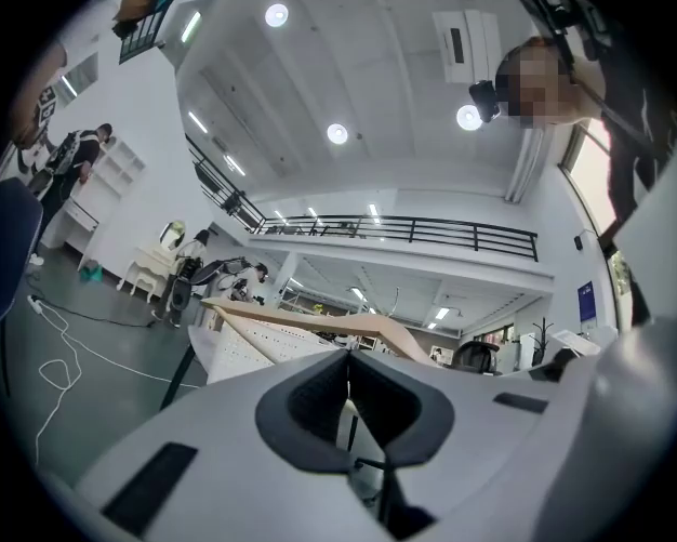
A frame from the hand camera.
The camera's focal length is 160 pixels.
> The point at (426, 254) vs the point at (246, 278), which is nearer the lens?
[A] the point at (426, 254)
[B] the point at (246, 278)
[B] the point at (246, 278)
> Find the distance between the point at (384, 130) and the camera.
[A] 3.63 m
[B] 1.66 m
[A] 3.63 m
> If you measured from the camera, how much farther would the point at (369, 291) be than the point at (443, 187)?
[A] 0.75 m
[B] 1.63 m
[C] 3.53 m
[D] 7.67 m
[B] 1.63 m
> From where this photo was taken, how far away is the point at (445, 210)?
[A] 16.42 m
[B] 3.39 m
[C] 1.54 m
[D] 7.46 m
[B] 3.39 m
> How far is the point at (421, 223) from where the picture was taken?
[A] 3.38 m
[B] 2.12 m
[A] 3.38 m
